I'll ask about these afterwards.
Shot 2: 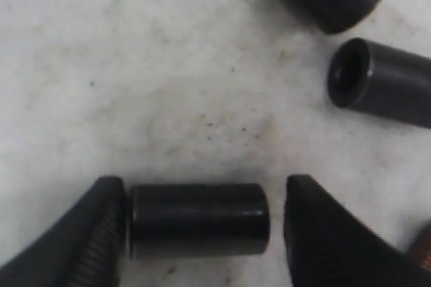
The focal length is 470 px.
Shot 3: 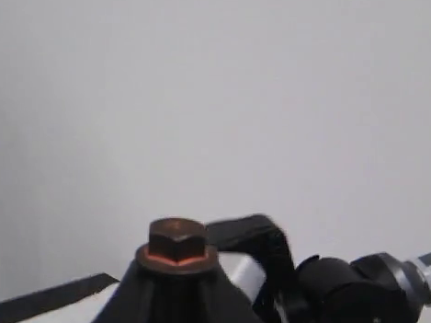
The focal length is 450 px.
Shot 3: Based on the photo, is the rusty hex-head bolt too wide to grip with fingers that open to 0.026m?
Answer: Nope
